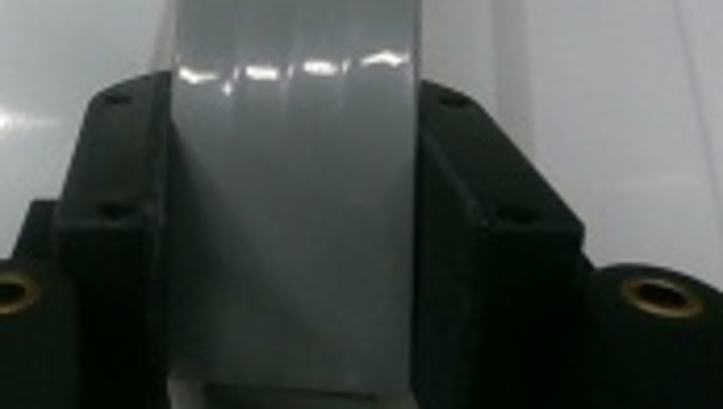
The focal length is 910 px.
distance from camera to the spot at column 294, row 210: 92 mm
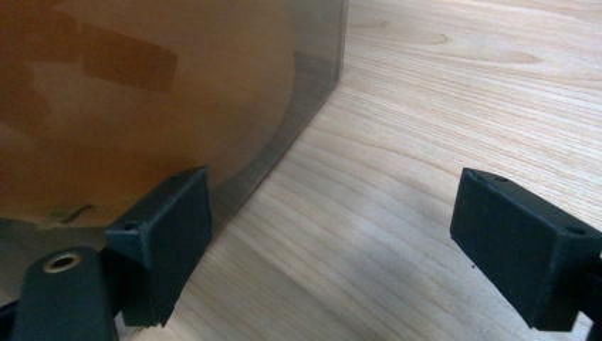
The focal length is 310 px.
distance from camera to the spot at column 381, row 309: 111 mm
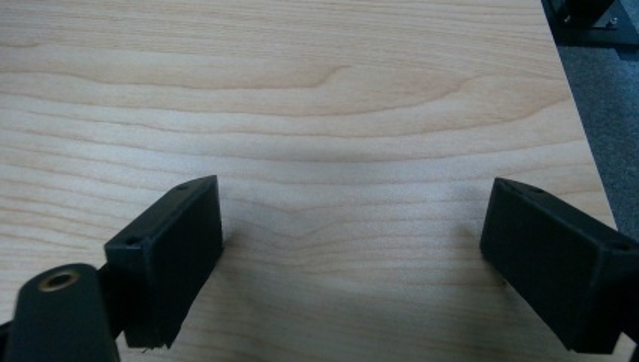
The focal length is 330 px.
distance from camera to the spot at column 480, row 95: 127 mm
